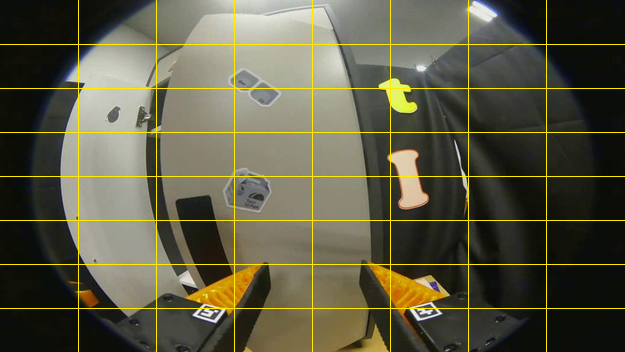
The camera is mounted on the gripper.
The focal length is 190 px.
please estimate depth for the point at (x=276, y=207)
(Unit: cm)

24.6 centimeters.

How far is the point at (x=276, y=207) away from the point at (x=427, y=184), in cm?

They're about 78.9 centimeters apart.

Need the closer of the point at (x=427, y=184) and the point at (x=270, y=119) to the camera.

It looks like the point at (x=270, y=119) is nearer.

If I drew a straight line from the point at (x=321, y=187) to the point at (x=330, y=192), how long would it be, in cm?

Roughly 1.6 centimeters.

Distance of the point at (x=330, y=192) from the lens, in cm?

Around 25.6 centimeters.

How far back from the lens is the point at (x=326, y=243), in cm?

Roughly 25.7 centimeters.

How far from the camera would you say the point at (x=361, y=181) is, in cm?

The depth is 25.9 centimeters.

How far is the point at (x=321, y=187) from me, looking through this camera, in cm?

Roughly 25.4 centimeters.

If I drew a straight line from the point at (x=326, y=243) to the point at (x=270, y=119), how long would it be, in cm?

That's roughly 21.6 centimeters.

